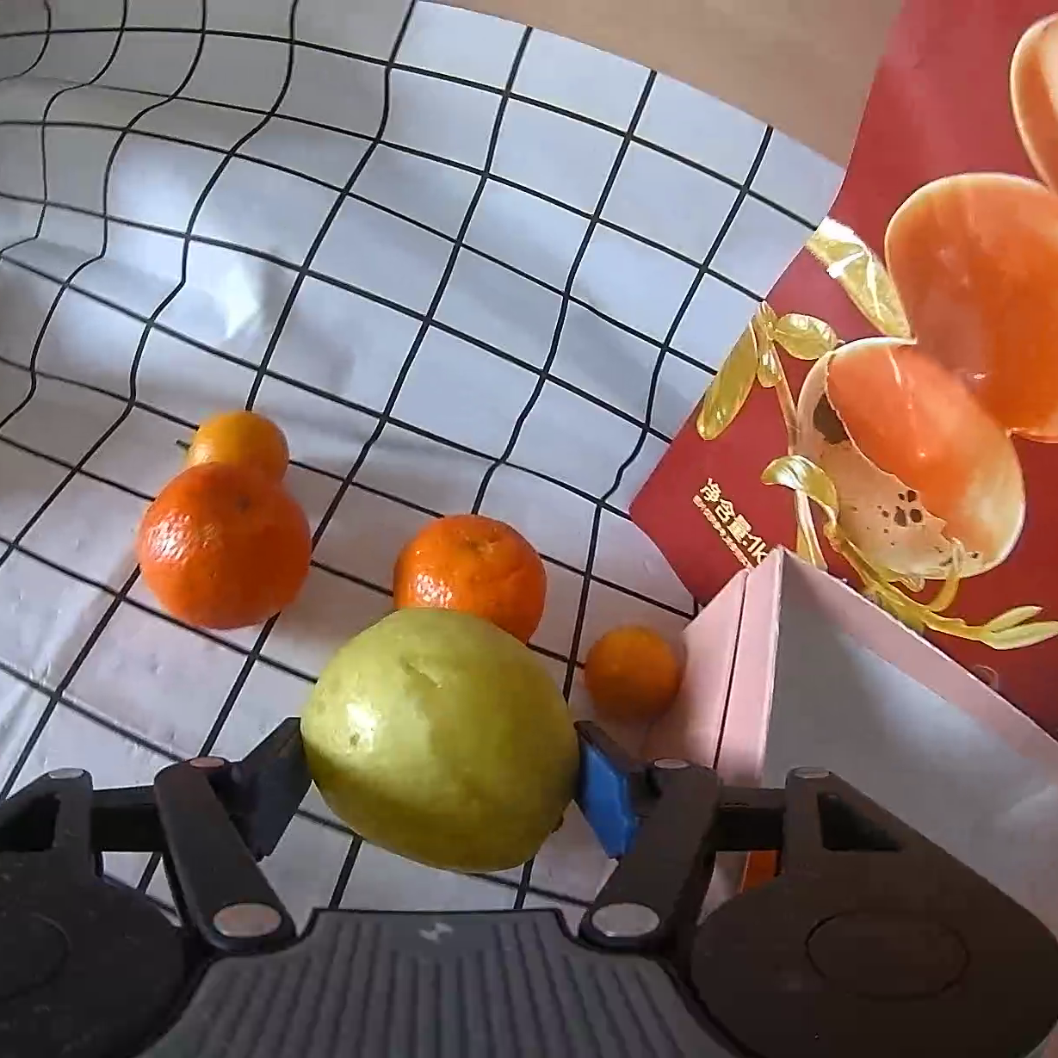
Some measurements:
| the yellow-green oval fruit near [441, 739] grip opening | 2.1 in |
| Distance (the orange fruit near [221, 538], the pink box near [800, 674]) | 7.2 in |
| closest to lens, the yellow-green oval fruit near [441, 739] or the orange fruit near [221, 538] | The yellow-green oval fruit |
